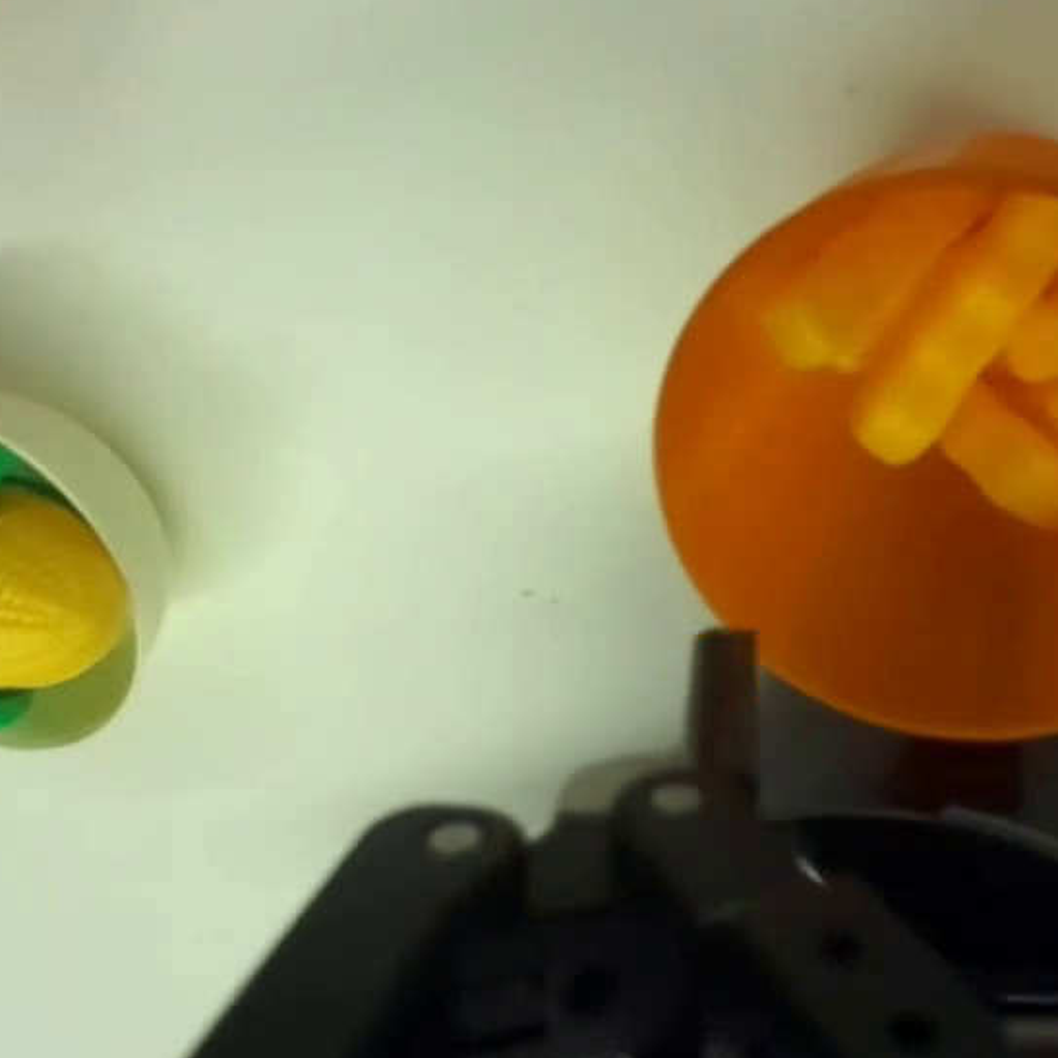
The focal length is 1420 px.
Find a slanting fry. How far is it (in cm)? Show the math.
Pixel: (991, 277)
Endpoints: (922, 288), (1003, 349)
Apparent size = sqrt((1003 - 922)**2 + (349 - 288)**2) = 101 px
Physical size ~ 1.5 cm
Depth = focal length * physical size / apparent size = 1420 * 1.5 / 101 = 21.1 cm
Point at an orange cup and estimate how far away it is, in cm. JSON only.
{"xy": [973, 625], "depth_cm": 21.0}
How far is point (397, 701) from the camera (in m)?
0.324
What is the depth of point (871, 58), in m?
0.233
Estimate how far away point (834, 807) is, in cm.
20.2
